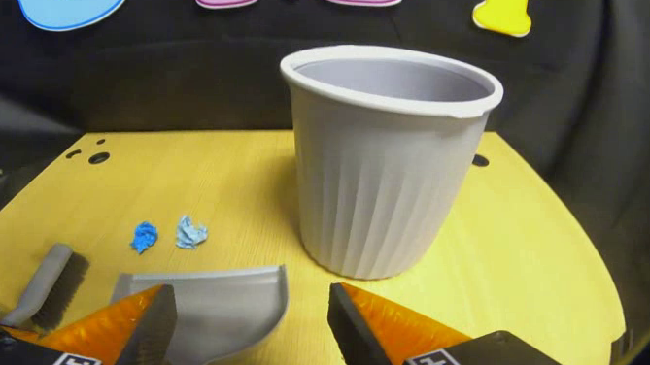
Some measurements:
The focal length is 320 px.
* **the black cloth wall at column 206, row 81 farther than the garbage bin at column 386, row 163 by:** 33 centimeters.
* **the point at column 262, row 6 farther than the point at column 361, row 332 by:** 35 centimeters.
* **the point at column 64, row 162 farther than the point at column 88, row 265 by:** 22 centimeters.
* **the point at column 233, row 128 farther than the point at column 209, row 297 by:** 35 centimeters.
